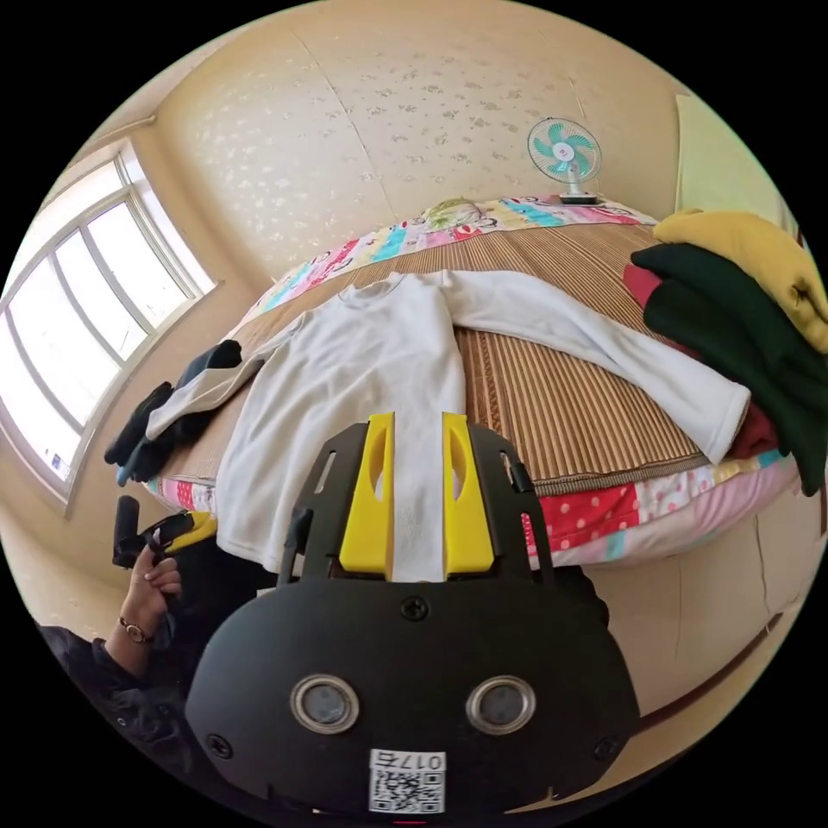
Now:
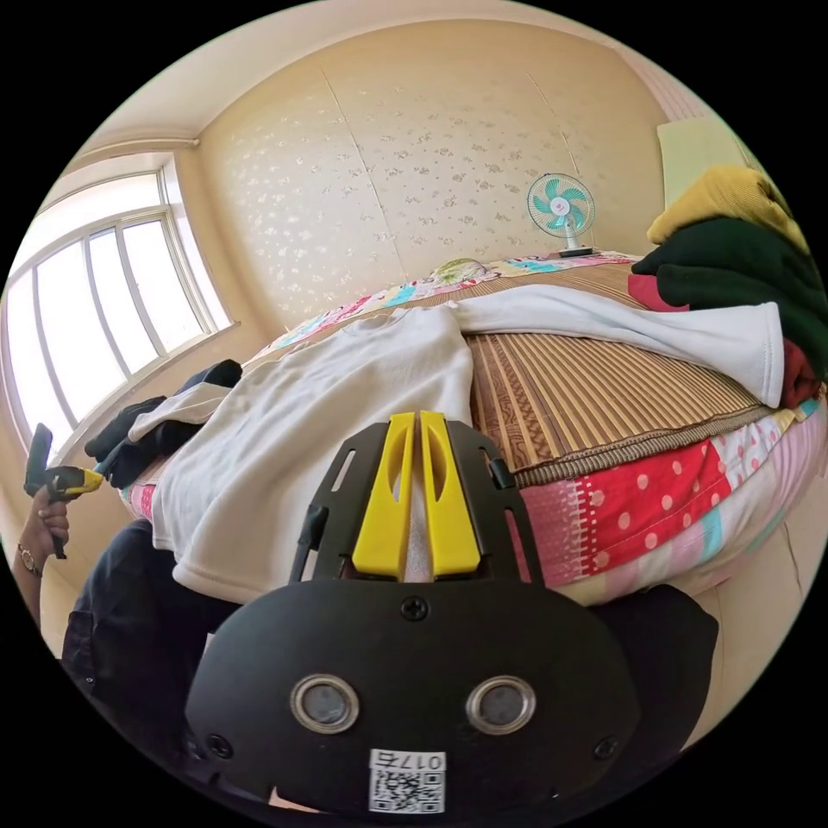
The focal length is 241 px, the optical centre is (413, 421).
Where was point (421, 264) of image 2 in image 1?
[411, 203]
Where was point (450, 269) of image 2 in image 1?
[443, 212]
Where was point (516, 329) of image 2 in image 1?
[504, 330]
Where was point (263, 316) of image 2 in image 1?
[247, 269]
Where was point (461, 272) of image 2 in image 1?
[455, 216]
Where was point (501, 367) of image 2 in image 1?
[485, 383]
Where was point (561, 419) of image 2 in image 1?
[520, 451]
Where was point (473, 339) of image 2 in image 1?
[465, 336]
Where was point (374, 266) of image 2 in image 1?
[360, 208]
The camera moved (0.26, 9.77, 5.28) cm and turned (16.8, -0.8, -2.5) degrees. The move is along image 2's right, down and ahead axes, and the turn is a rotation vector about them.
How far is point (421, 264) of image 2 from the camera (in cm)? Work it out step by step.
Same point in image 1: (411, 203)
Lens distortion: too large to triangulate
Depth ≈ 147.5 cm
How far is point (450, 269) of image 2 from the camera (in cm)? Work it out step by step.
Same point in image 1: (443, 212)
Lens distortion: too large to triangulate
Depth ≈ 119.4 cm
